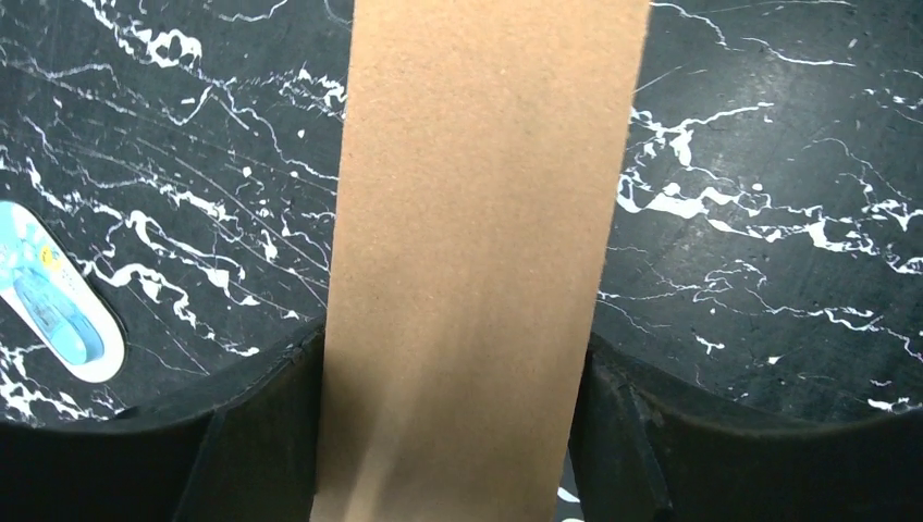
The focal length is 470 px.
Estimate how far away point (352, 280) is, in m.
0.106
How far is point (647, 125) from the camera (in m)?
0.260
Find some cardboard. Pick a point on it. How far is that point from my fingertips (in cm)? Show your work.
Where the fingertips would meet: pixel (445, 321), depth ≈ 14.9 cm
Cardboard: pixel (491, 82), depth ≈ 9.4 cm
Ahead = object depth - fingertip depth = 9.4 - 14.9 = -5.5 cm
Right of the fingertips ≈ 1.0 cm
Down from the fingertips ≈ -5.5 cm
Distance = √(ahead² + right² + down²) = √((-5.5)² + 1.0² + (-5.5)²) = 7.8 cm
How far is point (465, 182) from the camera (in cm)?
9.8
